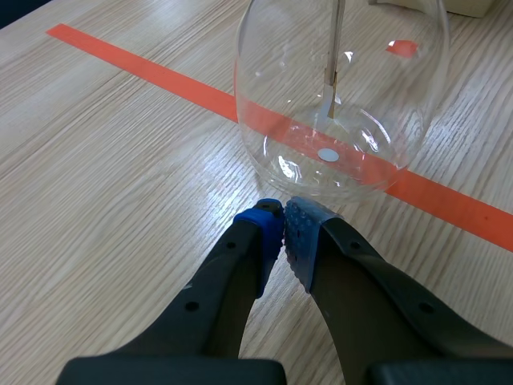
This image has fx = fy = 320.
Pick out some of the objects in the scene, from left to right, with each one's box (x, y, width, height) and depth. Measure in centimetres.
1. red tape strip: [47, 24, 466, 227]; 14.9 cm
2. clear plastic cup: [235, 0, 214, 201]; 20.1 cm

